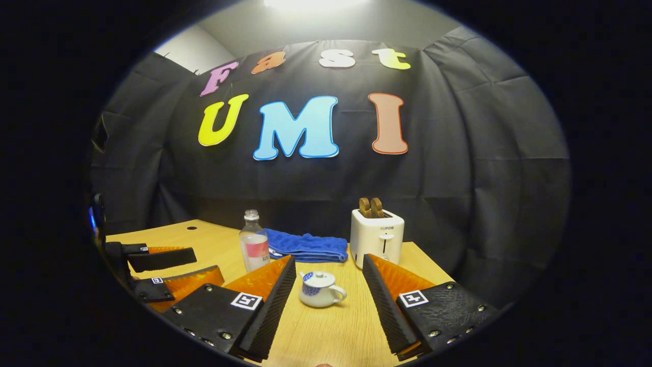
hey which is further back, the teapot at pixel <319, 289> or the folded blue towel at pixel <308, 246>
folded blue towel
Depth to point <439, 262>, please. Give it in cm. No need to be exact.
49
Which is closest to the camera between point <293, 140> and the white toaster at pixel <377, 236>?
white toaster at pixel <377, 236>
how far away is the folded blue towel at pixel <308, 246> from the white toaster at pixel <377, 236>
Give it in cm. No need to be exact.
24
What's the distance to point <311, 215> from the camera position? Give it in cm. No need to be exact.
62
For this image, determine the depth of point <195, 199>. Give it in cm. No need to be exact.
65
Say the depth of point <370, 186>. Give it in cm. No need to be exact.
61
